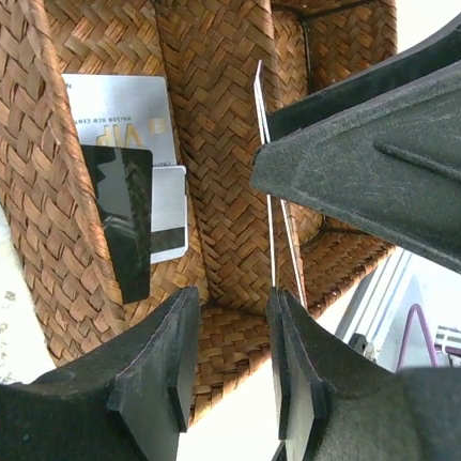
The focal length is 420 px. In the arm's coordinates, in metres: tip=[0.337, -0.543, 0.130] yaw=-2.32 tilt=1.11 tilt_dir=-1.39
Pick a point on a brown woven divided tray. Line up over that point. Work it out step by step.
Brown woven divided tray: pixel (12, 35)
Going straight down, the gripper lands at: (82, 272)
Offset right in the picture: about -0.055 m
Offset up in the picture: about 0.084 m
Picture right, in the arm's axes = (cos(yaw), sin(yaw)) = (cos(-2.32), sin(-2.32)) = (-0.681, -0.732)
Picture up, in the arm's axes = (-sin(yaw), cos(yaw)) = (0.732, -0.681)
Move = offset right * picture right + offset up * picture up = -0.055 * (-0.681, -0.732) + 0.084 * (0.732, -0.681) = (0.099, -0.017) m
New position = tip + move = (0.337, -0.543) + (0.099, -0.017) = (0.436, -0.560) m
Distance to move = sqrt(0.099^2 + (-0.017)^2) = 0.100 m
Lined up before moving (within 0.02 m)? 0.100 >= 0.02, so no
